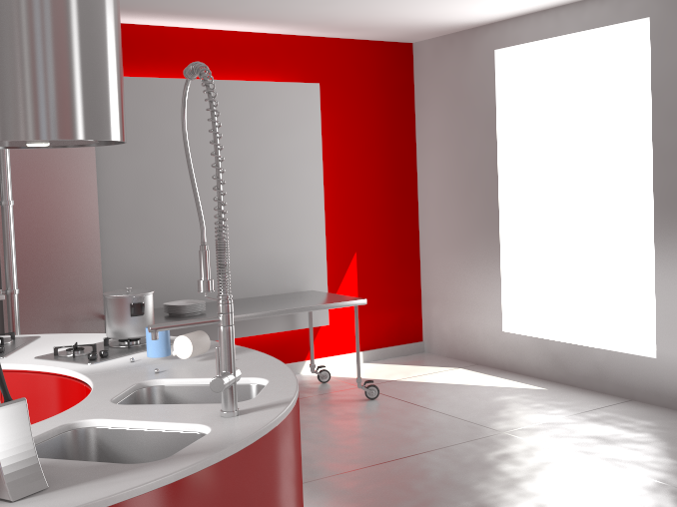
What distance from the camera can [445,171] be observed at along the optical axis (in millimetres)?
7077

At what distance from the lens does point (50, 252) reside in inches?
216

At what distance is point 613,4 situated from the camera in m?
5.52

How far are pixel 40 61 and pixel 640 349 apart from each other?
4.23 metres

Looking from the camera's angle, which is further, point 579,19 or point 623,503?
point 579,19

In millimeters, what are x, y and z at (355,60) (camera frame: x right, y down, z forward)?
(140, -1543, 7026)

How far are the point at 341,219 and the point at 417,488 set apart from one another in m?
3.14

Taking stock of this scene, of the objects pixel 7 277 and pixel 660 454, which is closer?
pixel 660 454

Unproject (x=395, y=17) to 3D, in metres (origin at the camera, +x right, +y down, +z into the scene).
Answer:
(0.40, -1.65, 6.13)

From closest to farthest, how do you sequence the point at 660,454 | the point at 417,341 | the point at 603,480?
the point at 603,480, the point at 660,454, the point at 417,341

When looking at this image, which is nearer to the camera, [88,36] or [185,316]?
[88,36]

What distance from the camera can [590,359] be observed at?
19.4 feet

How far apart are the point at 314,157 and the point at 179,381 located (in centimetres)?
392

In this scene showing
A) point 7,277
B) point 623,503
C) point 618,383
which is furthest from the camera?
point 618,383

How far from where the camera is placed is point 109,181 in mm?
5734

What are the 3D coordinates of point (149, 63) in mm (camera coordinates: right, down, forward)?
(-1308, -1318, 6139)

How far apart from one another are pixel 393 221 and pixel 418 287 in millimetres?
623

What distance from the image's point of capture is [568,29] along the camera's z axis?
585 cm

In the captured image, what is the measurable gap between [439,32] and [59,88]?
430cm

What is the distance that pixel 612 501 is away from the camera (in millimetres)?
3946

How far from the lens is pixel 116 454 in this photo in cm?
232

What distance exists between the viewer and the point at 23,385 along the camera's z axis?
10.2 ft

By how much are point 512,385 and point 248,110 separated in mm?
2678
